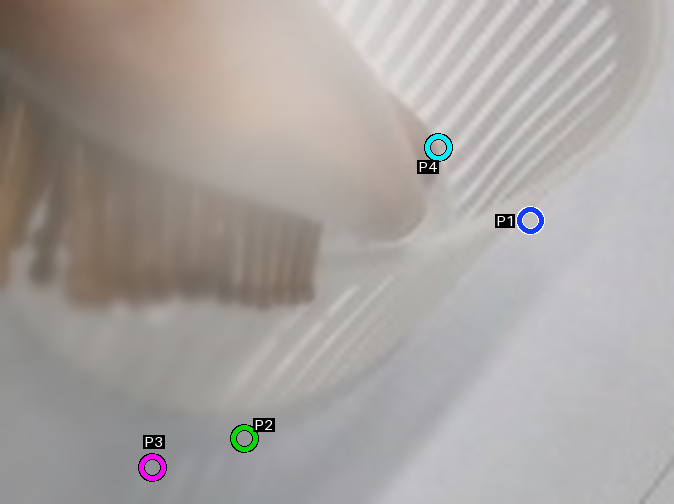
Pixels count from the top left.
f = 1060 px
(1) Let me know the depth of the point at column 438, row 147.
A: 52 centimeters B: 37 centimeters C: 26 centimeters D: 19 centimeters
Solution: C
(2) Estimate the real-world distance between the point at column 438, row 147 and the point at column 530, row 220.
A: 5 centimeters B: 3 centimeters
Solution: A
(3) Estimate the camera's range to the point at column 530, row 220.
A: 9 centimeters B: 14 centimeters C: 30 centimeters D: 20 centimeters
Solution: C
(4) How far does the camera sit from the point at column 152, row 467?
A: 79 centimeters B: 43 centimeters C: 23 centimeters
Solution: C
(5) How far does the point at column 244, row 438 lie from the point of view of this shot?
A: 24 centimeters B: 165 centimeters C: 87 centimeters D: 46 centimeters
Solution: A
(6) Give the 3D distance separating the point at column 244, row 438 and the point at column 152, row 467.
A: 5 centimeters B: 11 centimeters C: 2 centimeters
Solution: C
